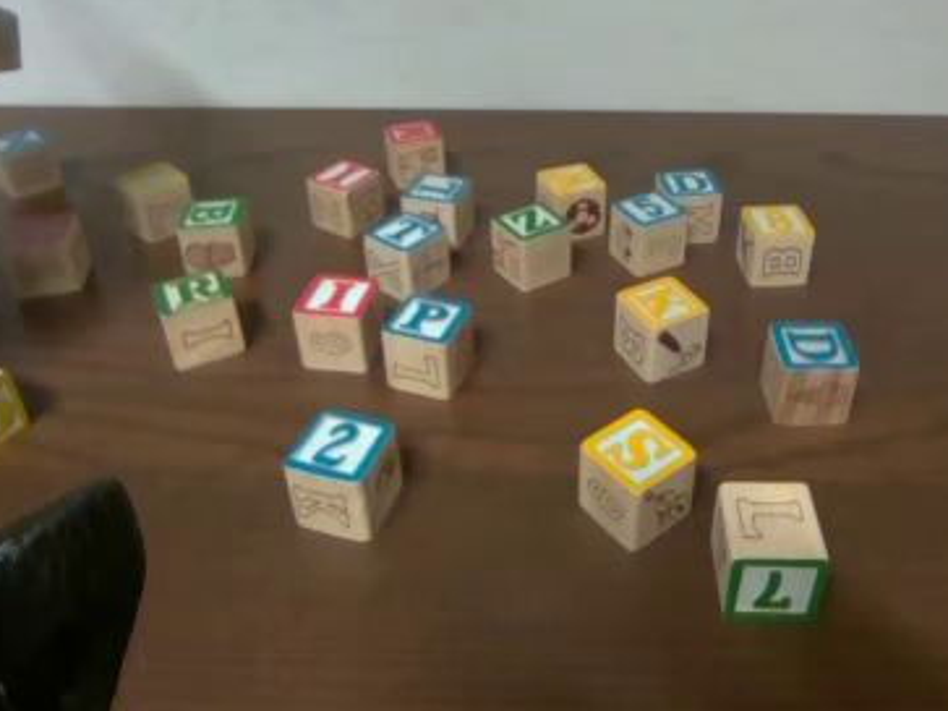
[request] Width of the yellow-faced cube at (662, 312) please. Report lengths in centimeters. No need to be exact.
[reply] Around 4 cm across.
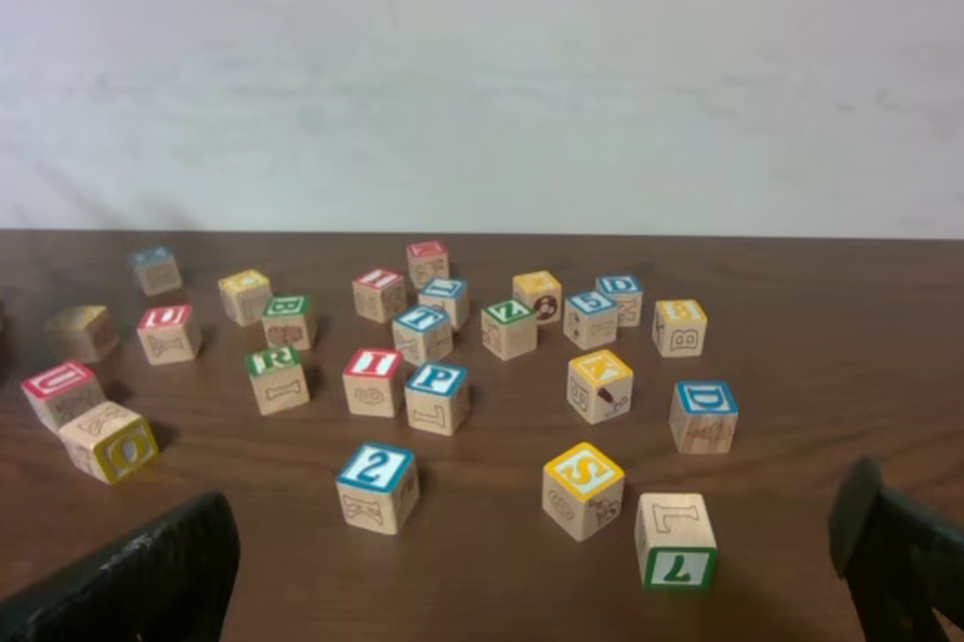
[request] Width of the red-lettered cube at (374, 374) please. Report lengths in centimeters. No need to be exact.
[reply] Around 3 cm across.
